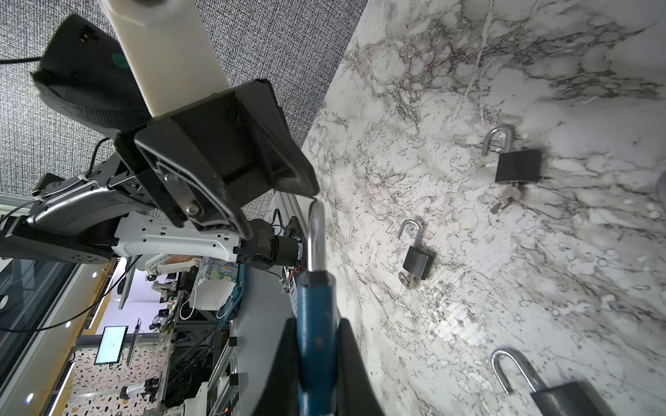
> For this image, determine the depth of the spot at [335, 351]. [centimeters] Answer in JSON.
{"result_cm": 7.2}
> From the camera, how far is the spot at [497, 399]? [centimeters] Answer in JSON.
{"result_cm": 20.1}
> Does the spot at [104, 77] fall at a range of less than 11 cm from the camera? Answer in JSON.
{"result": false}
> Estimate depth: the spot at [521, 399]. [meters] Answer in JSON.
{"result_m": 0.189}
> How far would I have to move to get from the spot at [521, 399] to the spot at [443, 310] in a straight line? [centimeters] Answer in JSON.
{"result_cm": 8.1}
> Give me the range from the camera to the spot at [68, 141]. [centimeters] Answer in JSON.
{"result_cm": 56.4}
